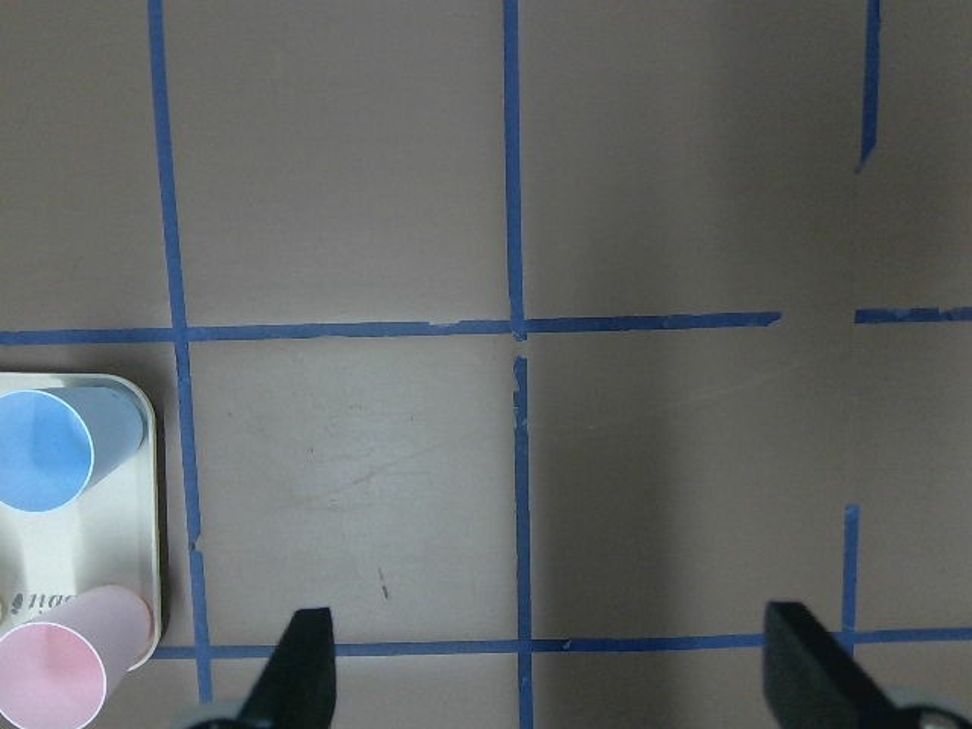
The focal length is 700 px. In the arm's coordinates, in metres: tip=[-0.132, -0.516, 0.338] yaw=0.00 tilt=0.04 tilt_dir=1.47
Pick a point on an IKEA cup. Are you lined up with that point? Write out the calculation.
IKEA cup: pixel (66, 436)
Going straight down, the gripper lands at: (509, 411)
Gap right in the picture: about -0.309 m
Gap up in the picture: about -0.008 m
Picture right, in the arm's axes = (cos(yaw), sin(yaw)) = (cos(0.00), sin(0.00)) = (1.000, 0.000)
Picture up, in the arm's axes = (-sin(yaw), cos(yaw)) = (0.000, 1.000)
Move = gap right * picture right + gap up * picture up = -0.309 * (1.000, 0.000) + (-0.008) * (0.000, 1.000) = (-0.309, -0.008) m
New position = tip + move = (-0.132, -0.516) + (-0.309, -0.008) = (-0.441, -0.524) m
Distance to move = sqrt((-0.309)^2 + (-0.008)^2) = 0.309 m
Lined up (within 0.02 m)? 0.309 >= 0.02, so no
